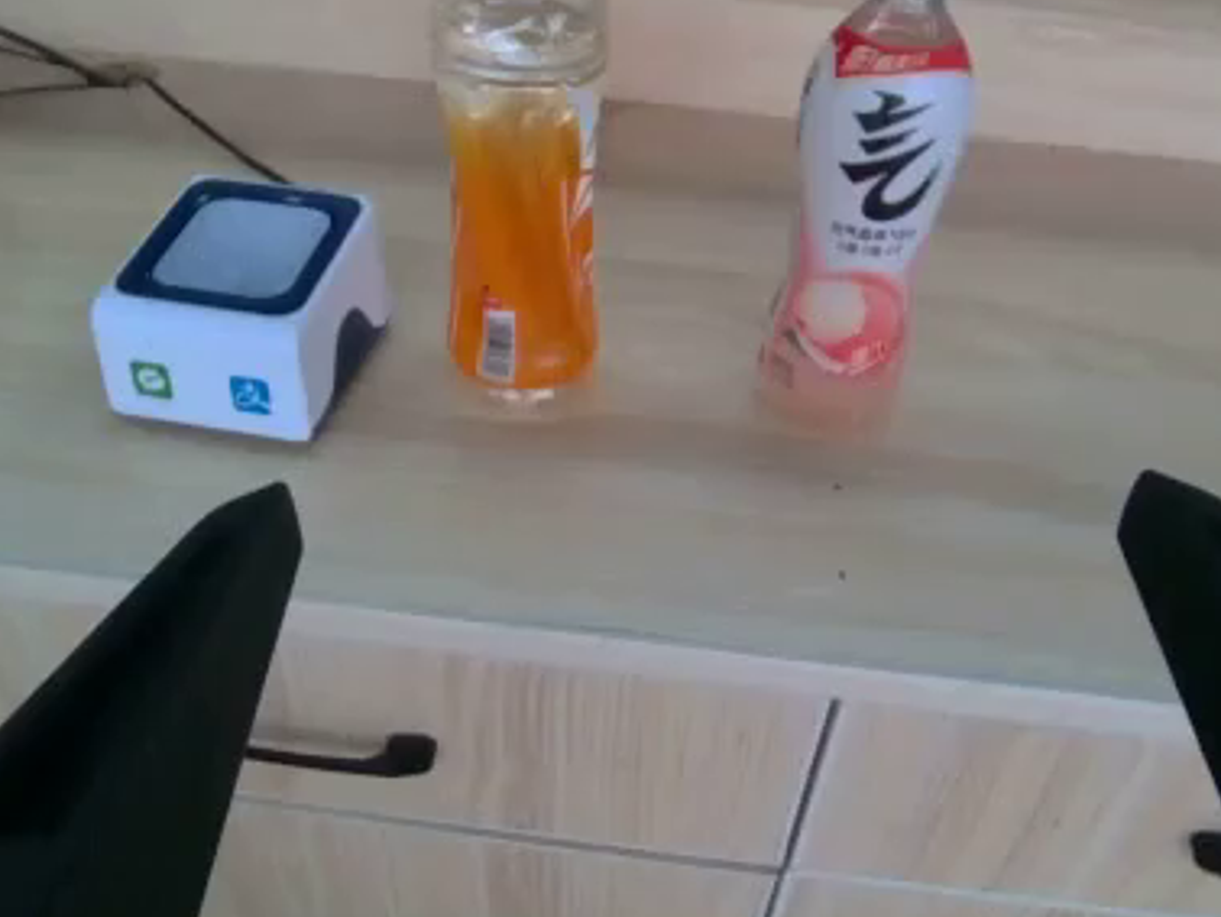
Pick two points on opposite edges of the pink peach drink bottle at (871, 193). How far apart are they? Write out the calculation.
Physical size: about 5.7 cm
Opposite edges: (800, 183), (944, 204)
Apparent size = sqrt((944 - 800)^2 + (204 - 183)^2) = 146 px
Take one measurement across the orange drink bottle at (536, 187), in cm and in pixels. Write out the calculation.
Physical size: about 5.6 cm
Opposite edges: (455, 187), (594, 187)
Apparent size = 594 - 455 = 139 px
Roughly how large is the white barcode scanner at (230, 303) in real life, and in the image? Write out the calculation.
Physical size: about 12.0 cm
Opposite edges: (112, 285), (384, 328)
Apparent size = sqrt((384 - 112)^2 + (328 - 285)^2) = 275 px
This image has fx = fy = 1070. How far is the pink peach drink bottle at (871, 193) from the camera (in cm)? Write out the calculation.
Distance = focal length * physical size / apparent size = 1070 * 5.7 / 146 = 41.8 cm
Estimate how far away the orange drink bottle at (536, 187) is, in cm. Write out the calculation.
Distance = focal length * physical size / apparent size = 1070 * 5.6 / 139 = 43.1 cm
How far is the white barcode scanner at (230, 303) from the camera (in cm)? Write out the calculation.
Distance = focal length * physical size / apparent size = 1070 * 12.0 / 275 = 46.7 cm
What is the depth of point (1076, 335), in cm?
57.8
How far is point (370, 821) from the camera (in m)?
0.532
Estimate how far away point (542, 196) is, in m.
0.424
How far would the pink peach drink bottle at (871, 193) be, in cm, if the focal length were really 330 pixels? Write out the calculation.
Distance = focal length * physical size / apparent size = 330 * 5.7 / 146 = 12.9 cm
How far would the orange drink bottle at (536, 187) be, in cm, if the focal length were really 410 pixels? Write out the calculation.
Distance = focal length * physical size / apparent size = 410 * 5.6 / 139 = 16.5 cm
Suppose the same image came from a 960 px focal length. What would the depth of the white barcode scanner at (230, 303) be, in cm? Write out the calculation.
Distance = focal length * physical size / apparent size = 960 * 12.0 / 275 = 41.9 cm
